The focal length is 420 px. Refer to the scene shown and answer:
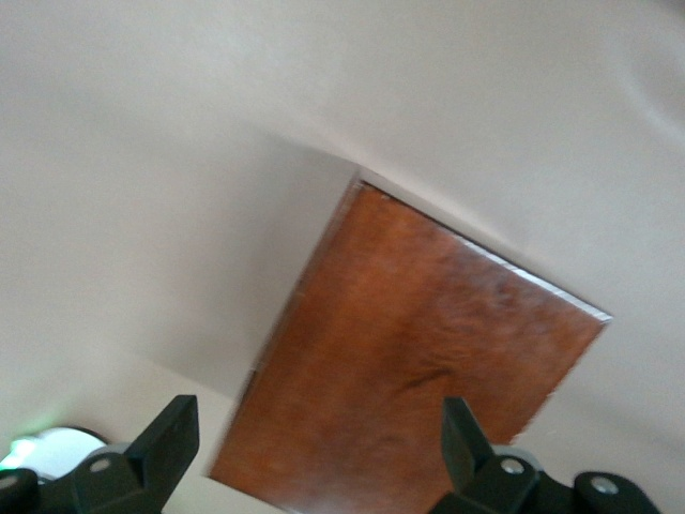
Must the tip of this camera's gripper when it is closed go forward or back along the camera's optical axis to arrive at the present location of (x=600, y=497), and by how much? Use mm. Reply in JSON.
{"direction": "back", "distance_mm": 73}

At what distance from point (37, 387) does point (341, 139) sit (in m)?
0.62

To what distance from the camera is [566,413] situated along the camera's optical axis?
0.64 metres

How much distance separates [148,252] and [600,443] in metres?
0.76

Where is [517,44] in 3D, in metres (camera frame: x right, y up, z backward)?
(0.210, 0.266, -0.504)

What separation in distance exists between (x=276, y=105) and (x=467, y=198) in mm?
278

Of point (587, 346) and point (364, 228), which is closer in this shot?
point (364, 228)

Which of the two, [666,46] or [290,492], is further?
[666,46]

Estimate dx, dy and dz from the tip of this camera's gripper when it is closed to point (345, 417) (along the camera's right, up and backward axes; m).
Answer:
(0.010, -0.091, -0.243)

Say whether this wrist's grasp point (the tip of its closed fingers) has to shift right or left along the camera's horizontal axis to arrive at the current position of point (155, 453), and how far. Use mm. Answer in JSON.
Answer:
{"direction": "left", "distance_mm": 44}

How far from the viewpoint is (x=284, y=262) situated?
1.930ft

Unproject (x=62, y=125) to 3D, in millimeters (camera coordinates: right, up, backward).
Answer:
(-375, 180, -545)

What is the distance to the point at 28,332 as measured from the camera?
0.63m

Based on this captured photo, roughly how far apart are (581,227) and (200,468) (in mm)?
701

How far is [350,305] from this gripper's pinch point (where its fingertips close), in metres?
0.21

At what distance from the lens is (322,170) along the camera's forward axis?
21.73 inches

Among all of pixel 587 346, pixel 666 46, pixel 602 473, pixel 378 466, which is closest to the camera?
pixel 602 473

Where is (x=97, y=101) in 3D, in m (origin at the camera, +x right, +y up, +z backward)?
(-0.323, 0.209, -0.535)

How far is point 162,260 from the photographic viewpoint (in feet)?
1.94

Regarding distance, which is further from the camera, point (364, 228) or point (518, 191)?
point (518, 191)

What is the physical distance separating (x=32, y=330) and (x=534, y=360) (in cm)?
69.9

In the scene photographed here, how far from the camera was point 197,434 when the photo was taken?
15.4cm

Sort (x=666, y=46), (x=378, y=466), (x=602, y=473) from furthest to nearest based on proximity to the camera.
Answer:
(x=666, y=46), (x=378, y=466), (x=602, y=473)

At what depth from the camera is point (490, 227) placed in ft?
1.86

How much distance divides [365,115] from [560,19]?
258 millimetres

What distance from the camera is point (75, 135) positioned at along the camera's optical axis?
1.797ft

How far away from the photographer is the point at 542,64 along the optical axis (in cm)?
51.0
